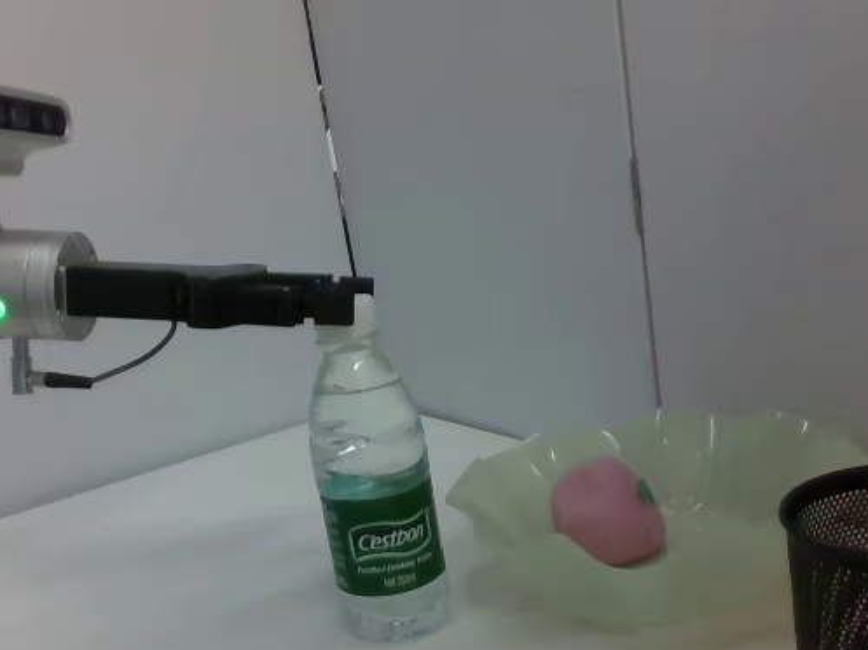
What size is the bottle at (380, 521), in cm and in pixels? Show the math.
Real span ≈ 16.6 cm
Edges: (348, 327), (400, 639)
Span in the image = √((400 − 348)² + (639 − 327)²) = 316 px
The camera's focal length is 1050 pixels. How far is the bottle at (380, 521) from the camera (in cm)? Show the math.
Depth = focal length × real span ÷ span in the image = 1050 × 16.6 ÷ 316 = 55.2 cm
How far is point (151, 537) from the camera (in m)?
0.78
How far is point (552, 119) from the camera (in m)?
0.71
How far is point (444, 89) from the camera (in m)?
0.80
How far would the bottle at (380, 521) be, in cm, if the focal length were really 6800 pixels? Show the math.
Depth = focal length × real span ÷ span in the image = 6800 × 16.6 ÷ 316 = 357.2 cm
